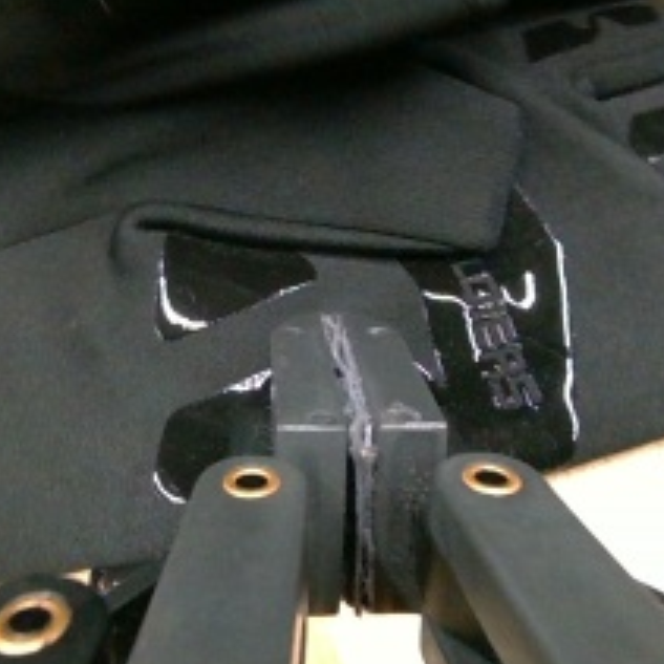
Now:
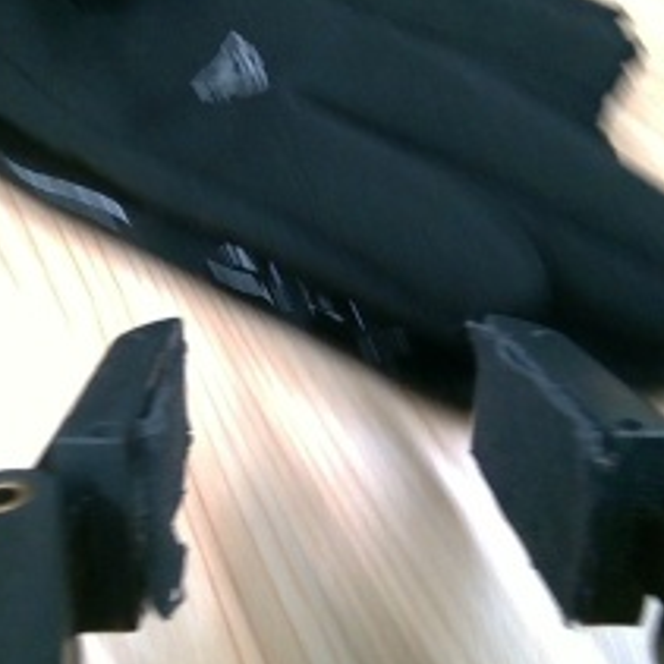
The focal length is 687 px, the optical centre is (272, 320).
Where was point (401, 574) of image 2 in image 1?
out of view
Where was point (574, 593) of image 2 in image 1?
on the gripper
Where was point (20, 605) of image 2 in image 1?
on the gripper
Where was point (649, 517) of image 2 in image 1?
on the gripper
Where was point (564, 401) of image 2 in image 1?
on the gripper
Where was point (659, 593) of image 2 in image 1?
on the gripper
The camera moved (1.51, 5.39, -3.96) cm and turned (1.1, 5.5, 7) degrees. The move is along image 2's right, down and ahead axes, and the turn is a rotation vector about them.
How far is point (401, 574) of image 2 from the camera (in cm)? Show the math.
Match in image 1: out of view, so can't triangulate
Estimated depth ≈ 11.3 cm
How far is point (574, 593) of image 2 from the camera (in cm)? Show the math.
Match in image 1: it moves with the camera, so can't triangulate
Estimated depth ≈ 7.2 cm
